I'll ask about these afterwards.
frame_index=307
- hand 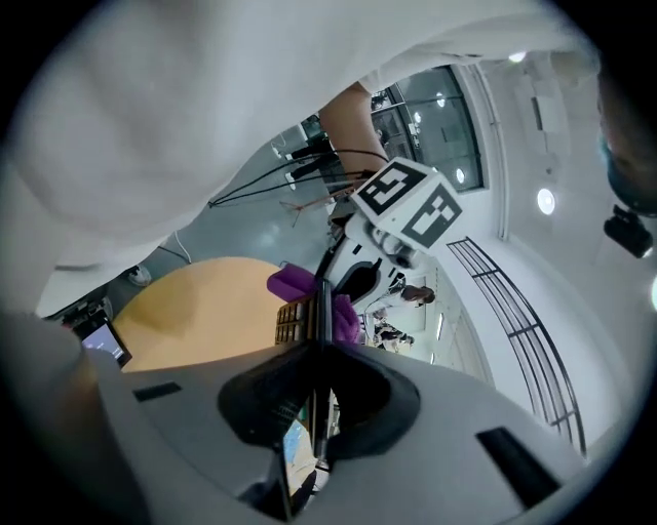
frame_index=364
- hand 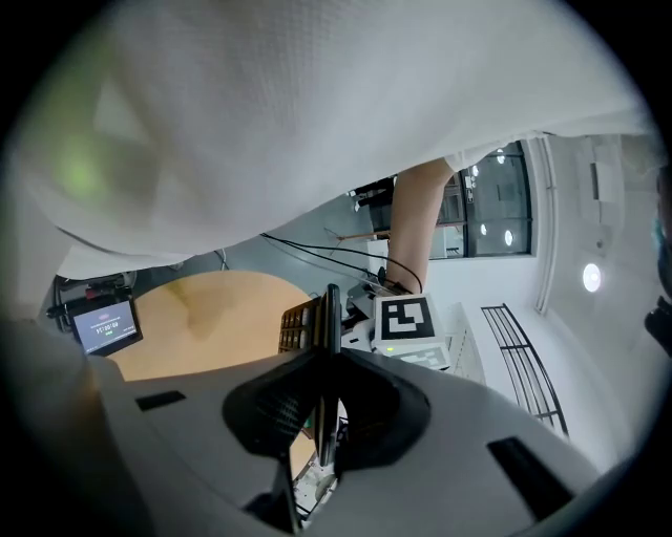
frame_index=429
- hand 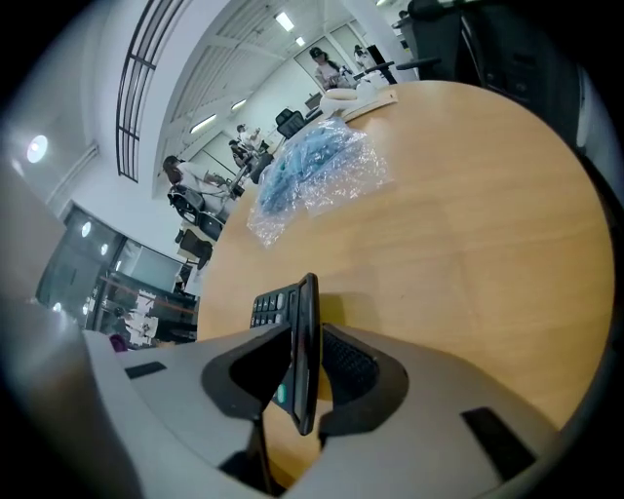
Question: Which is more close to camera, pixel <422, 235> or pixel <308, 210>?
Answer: Closer: pixel <422, 235>

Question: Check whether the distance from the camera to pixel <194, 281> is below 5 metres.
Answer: Yes

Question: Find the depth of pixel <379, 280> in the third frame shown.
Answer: Roughly 0.117 metres.

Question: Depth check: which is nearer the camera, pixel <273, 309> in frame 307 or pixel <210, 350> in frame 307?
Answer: That's pixel <210, 350> in frame 307.

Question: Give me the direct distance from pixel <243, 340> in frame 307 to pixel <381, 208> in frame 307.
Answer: 0.475 metres or so.

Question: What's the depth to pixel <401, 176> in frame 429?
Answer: Depth: 0.140 metres.

